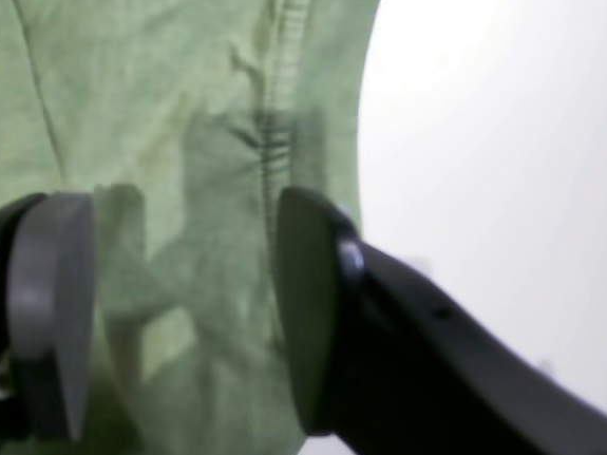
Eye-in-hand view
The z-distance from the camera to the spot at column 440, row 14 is 18 centimeters.
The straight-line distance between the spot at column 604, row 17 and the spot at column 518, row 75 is 3 centimeters.
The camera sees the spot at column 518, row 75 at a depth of 18 centimeters.
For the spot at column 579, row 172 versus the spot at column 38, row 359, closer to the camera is the spot at column 38, row 359.
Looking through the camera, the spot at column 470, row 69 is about 18 centimeters away.
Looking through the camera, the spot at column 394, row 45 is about 17 centimeters away.
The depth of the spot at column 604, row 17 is 19 centimeters.
